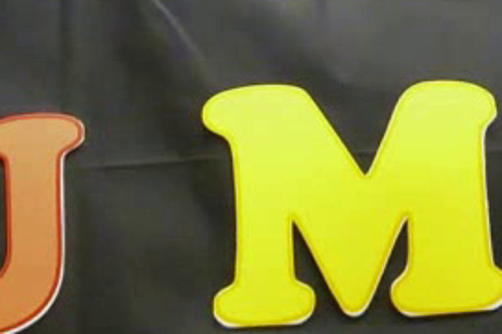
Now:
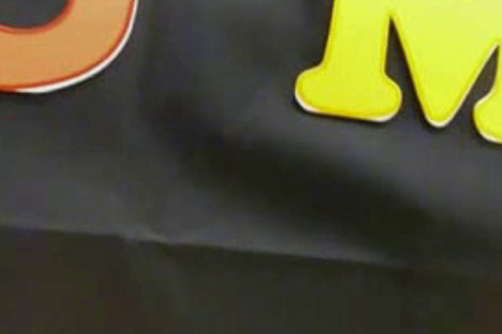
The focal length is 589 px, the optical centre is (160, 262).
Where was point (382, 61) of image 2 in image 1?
[291, 266]
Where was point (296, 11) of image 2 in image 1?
[203, 232]
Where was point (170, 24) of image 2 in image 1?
[96, 264]
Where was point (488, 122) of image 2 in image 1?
[406, 299]
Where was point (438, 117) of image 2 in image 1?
[354, 307]
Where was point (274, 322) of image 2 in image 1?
out of view
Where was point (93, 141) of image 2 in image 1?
out of view
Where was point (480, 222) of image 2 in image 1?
out of view
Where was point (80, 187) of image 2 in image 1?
out of view
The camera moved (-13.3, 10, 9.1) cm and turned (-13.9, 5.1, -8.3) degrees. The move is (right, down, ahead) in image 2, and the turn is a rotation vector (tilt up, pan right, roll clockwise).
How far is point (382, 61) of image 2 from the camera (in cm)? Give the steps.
Match in image 1: (291, 266)
Lens distortion: too large to triangulate
Depth ≈ 55.6 cm
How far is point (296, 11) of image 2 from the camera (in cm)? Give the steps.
Match in image 1: (203, 232)
Lens distortion: too large to triangulate
Depth ≈ 54.9 cm
